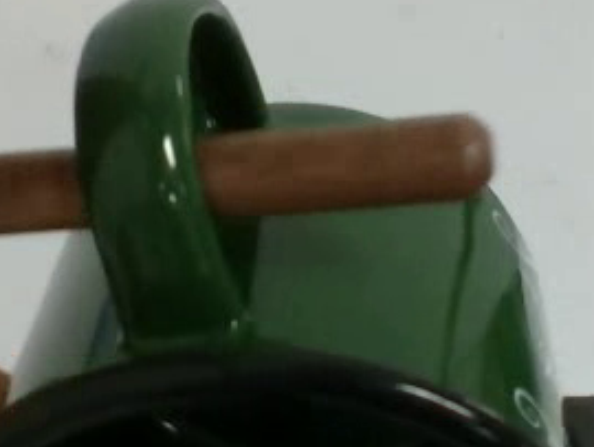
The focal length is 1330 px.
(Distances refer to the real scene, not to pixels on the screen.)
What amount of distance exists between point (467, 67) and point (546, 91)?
0.030m

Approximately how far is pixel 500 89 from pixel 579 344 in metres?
0.112

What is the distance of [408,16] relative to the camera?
0.468 metres

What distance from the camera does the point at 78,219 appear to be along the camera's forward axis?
0.147 metres

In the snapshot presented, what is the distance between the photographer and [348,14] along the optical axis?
45.5 centimetres

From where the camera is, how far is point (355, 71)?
17.05 inches

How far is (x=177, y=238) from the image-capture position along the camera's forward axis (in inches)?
5.49

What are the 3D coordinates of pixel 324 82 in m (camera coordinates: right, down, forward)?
(0.009, -0.044, 0.424)

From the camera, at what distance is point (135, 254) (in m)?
0.140

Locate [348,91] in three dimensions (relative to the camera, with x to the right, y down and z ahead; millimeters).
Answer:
(16, -42, 424)

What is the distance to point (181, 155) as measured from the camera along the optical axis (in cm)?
14.2

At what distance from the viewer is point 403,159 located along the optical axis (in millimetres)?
137

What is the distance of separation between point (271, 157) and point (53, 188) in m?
0.024

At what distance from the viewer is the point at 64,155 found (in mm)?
149

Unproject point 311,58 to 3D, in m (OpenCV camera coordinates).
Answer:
(0.005, -0.053, 0.430)

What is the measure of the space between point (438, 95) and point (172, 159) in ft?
1.008

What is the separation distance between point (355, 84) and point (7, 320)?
155mm
